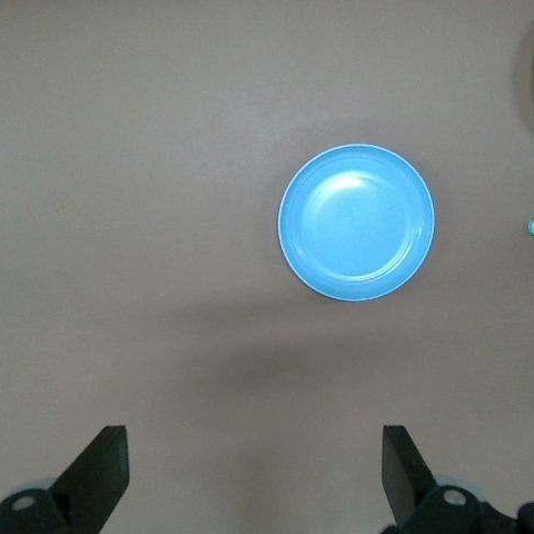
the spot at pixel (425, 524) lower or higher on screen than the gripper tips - lower
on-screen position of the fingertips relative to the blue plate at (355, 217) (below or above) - below
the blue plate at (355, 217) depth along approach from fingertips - 40 cm
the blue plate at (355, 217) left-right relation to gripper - right
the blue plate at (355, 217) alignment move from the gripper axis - 10 cm to the right, 10 cm up
